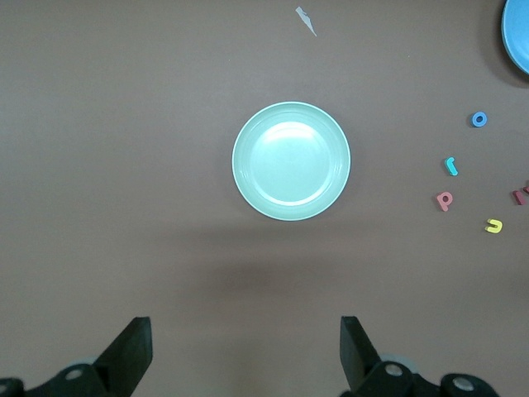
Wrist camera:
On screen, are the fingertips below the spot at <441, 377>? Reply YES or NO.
NO

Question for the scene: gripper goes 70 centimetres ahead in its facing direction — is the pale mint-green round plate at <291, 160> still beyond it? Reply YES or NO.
NO

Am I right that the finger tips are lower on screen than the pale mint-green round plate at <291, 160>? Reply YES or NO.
YES

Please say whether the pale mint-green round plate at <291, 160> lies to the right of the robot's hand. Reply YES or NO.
YES

